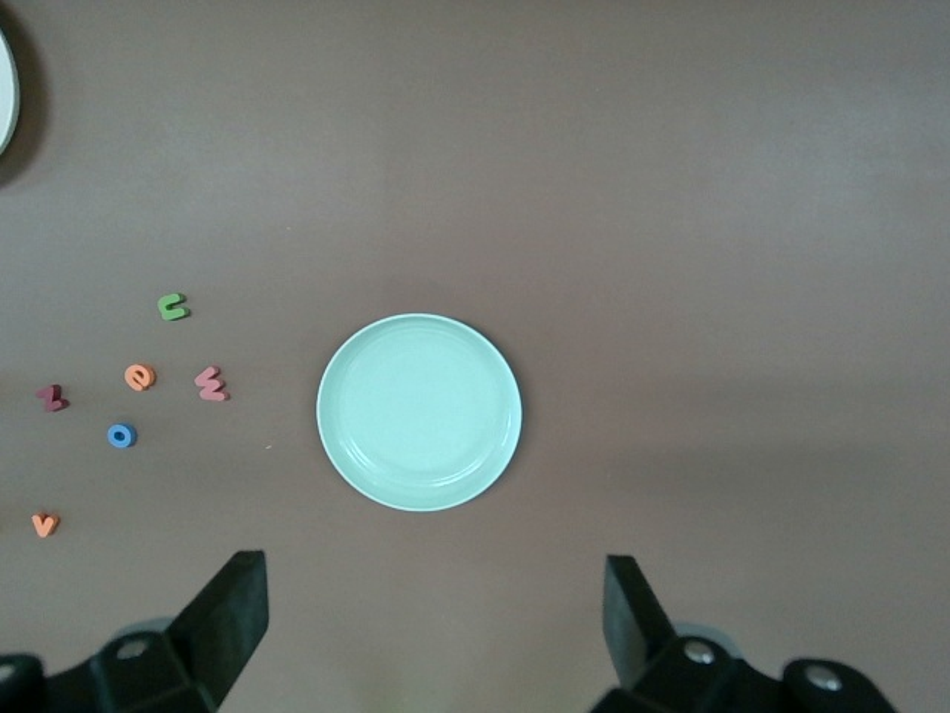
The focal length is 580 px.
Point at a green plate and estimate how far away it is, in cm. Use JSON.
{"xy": [419, 412], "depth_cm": 57.7}
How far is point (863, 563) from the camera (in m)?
0.59
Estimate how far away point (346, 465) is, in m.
0.58
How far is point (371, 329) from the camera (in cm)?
54.6
